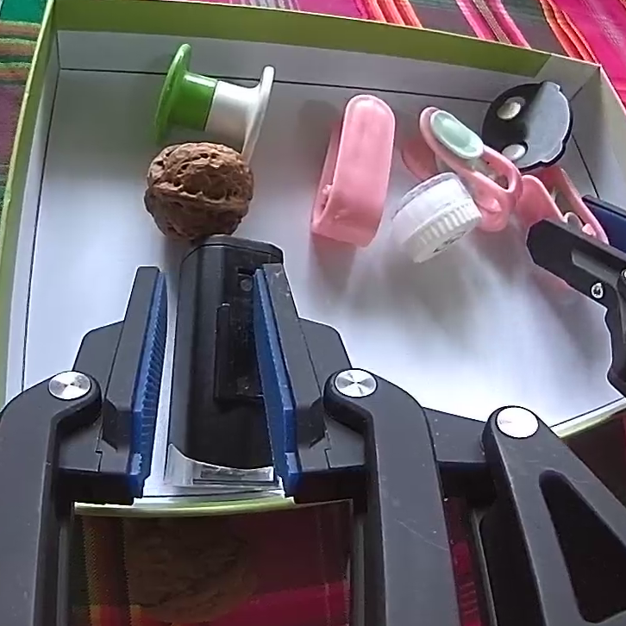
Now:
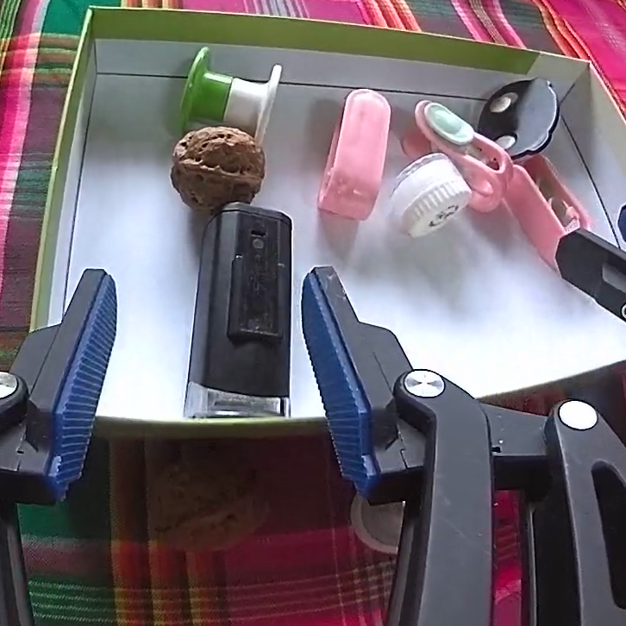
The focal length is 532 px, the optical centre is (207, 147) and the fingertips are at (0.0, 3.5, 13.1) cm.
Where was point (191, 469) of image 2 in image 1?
[173, 545]
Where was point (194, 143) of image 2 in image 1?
[172, 163]
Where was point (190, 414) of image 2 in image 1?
[172, 486]
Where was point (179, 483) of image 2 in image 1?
[160, 560]
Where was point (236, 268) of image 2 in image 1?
[222, 316]
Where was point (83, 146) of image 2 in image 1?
[43, 157]
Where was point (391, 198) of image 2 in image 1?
[393, 221]
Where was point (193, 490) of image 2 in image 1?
[176, 568]
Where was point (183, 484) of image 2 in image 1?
[164, 561]
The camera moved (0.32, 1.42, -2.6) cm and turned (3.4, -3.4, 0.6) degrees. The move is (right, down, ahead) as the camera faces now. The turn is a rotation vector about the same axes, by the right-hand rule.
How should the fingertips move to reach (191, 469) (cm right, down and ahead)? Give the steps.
Same point in image 1: (173, 545)
Lens distortion: too large to triangulate
Depth by eye ~ 11.5 cm
Right of the camera ~ -0.4 cm
Down from the camera ~ 8.0 cm
From the fingertips = (right, down, depth) - fingertips = (-0.4, 8.0, 11.5) - (0.0, 3.5, 13.1) = (-0.4, 4.5, -1.6) cm
Would the fingertips close on that exact spot? no
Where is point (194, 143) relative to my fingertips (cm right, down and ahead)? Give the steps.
Same point in image 1: (172, 163)
Lens distortion: small
With the camera's turn undone = (172, 163) rotated by (-3.4, 3.4, -0.6) degrees = (204, 195)
Disparity in y = 195 - 143 = 52 px
Pixels from centre = 195 - 147 = 48 px
Depth = (focal length * move down - pixels from centre * move ahead) / disparity = (532 * 1.42 - 48 * (-2.6)) / 52 = (755.44 - (-124.8)) / 52 = 880.24 / 52 = 16.9 cm
Right of the camera = (x - centre x) * depth / focal length = (194 - 207) * 16.9 / 532 = -0.4 cm
Down from the camera = (y - centre y) * depth / focal length = (143 - 147) * 16.9 / 532 = -0.1 cm
From the fingertips = (right, down, depth) - fingertips = (-0.4, -0.1, 16.9) - (0.0, 3.5, 13.1) = (-0.4, -3.6, 3.8) cm
Would the fingertips close on that exact spot? no
